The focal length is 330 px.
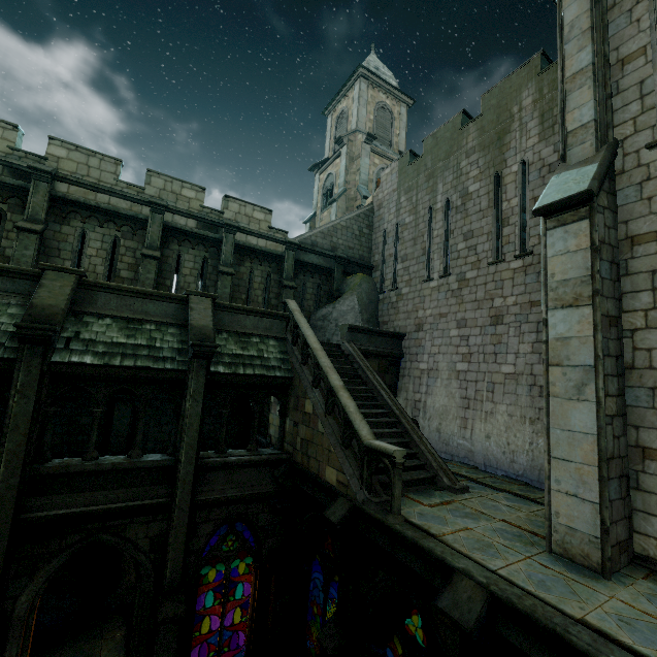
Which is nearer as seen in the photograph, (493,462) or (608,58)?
(608,58)

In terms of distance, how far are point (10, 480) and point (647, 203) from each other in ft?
44.4

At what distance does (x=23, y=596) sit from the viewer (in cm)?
709

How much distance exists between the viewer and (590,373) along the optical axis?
537cm

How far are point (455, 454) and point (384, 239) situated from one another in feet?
37.3

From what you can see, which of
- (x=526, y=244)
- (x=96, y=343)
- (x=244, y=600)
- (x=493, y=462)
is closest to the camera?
(x=96, y=343)

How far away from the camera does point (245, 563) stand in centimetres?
1727

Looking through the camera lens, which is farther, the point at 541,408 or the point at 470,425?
the point at 470,425

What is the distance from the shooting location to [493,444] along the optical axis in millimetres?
10414

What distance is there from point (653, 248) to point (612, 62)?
13.4 ft

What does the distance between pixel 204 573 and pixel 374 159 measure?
27.5 metres

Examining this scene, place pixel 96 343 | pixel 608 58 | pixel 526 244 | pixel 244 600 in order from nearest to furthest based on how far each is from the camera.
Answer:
1. pixel 608 58
2. pixel 96 343
3. pixel 526 244
4. pixel 244 600

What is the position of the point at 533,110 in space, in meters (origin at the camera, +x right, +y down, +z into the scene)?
(7.19, -7.62, 11.55)

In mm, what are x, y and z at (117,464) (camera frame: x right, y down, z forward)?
(-5223, 3364, 8161)

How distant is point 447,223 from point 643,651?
44.7 ft

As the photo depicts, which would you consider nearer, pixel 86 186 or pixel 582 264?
pixel 582 264

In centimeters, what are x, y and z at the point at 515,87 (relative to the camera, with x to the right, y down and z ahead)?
(697, -901, 1232)

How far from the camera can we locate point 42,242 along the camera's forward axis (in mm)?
11304

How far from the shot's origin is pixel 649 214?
19.1 ft

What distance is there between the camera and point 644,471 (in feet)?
17.8

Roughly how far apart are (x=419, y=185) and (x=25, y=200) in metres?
15.7

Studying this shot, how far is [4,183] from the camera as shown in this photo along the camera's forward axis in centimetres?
1078

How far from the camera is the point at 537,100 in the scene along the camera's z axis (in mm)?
11467
